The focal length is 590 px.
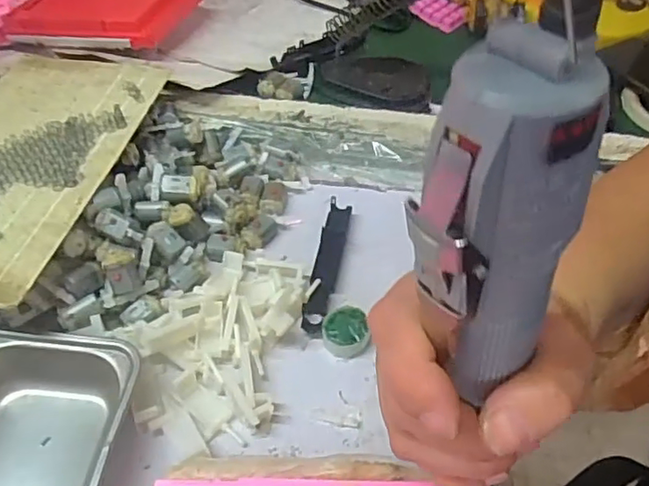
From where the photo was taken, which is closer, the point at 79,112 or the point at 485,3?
the point at 79,112

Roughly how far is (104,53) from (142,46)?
4.2 cm

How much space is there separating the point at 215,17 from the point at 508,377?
591 millimetres

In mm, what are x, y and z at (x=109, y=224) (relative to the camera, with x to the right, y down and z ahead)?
(-146, -12, 409)

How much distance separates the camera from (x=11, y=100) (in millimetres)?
494

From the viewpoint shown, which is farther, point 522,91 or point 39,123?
point 39,123

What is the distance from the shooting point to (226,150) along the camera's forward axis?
0.52 meters

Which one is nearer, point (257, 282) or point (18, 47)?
point (257, 282)

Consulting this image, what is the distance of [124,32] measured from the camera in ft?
1.82

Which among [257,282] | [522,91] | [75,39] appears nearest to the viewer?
[522,91]

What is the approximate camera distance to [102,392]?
37.0cm

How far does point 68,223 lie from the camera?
391mm

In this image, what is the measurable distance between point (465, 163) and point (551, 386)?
8.9 cm

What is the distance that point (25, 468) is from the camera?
0.35 meters

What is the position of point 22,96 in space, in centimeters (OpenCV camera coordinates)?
(-24.6, -11.9, 49.6)

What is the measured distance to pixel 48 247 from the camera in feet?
1.23

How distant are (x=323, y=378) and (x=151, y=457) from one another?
0.383 feet

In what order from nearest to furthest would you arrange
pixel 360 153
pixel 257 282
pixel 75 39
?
1. pixel 257 282
2. pixel 360 153
3. pixel 75 39

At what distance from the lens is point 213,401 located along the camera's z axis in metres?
0.38

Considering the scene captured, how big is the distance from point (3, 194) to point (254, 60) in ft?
0.91

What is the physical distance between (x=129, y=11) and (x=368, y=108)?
0.24 meters

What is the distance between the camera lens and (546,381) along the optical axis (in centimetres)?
18.1

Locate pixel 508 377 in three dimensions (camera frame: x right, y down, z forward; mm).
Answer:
(60, 44, 187)
